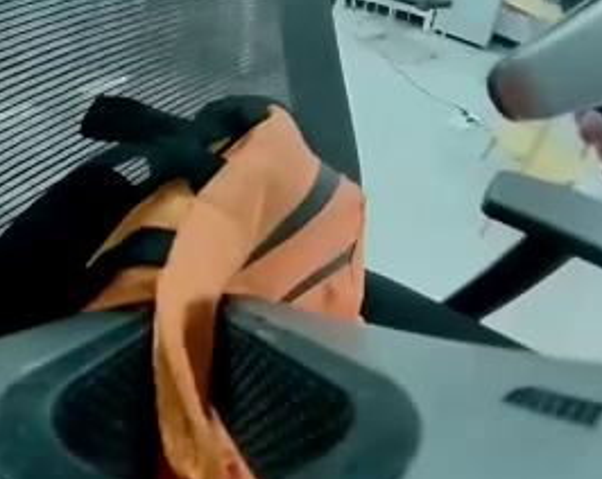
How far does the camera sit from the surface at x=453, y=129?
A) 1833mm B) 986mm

A) 1833mm

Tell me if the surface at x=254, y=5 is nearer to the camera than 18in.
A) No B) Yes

B) Yes

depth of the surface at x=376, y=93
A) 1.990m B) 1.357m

A) 1.990m

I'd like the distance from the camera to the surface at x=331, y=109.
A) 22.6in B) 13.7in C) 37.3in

B) 13.7in

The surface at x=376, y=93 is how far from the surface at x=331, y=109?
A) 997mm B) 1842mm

B) 1842mm

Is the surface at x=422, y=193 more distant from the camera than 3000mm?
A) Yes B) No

B) No

